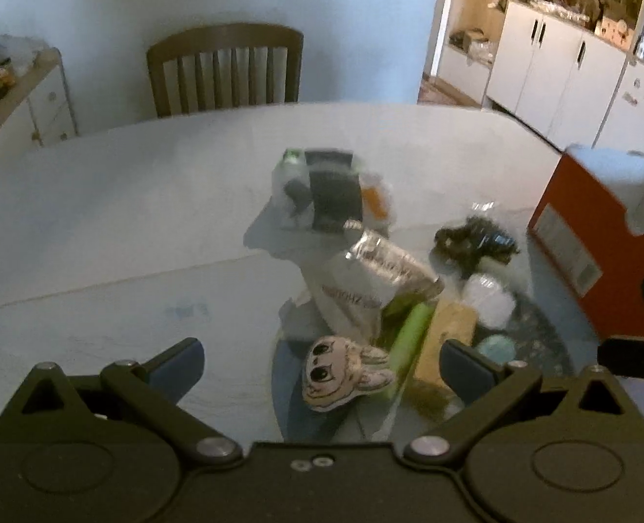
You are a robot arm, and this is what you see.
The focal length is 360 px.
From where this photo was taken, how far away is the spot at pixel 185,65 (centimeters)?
I'd estimate 88.0 centimeters.
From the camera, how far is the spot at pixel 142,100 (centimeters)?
Approximately 99.1 centimeters.
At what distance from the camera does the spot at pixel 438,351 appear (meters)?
0.217 meters or so.
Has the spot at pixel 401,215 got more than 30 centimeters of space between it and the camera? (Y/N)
Y
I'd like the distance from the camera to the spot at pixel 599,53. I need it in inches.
That's 51.7 inches.
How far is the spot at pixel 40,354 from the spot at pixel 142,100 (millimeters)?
About 1045 millimeters, straight-line.
